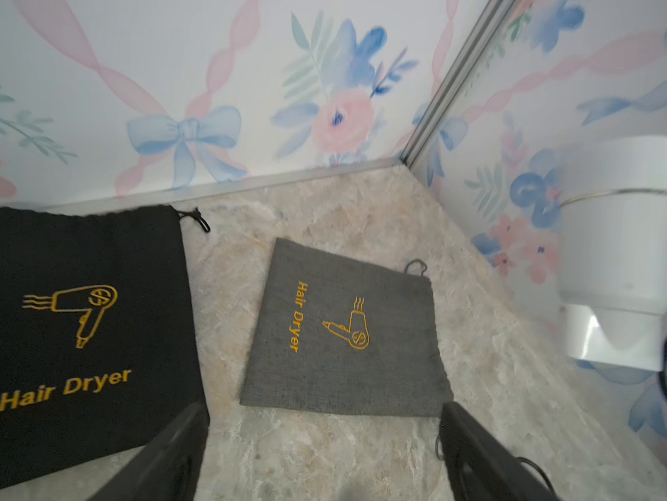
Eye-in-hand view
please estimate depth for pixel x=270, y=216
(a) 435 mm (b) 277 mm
(a) 435 mm
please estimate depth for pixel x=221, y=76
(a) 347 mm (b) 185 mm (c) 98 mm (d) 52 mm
(a) 347 mm
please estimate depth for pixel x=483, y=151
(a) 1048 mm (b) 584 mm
(b) 584 mm
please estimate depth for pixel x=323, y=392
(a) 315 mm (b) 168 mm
(a) 315 mm
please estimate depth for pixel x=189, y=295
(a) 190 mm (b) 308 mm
(b) 308 mm
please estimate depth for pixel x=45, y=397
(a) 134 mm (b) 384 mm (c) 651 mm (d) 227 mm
(d) 227 mm
